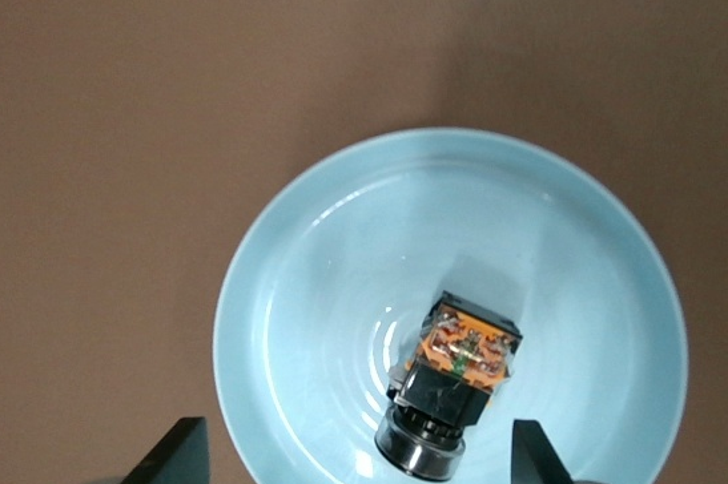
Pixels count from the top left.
[request] How far must the end effector move forward until its tips are level with the orange switch at (449, 388), in m? Round it.
[reply] 0.03
[request] To center the orange switch at (449, 388) on the gripper's axis, what sideways and vertical motion is required, in m? Round it. Count left and down as positive.
[reply] (-0.03, -0.01)
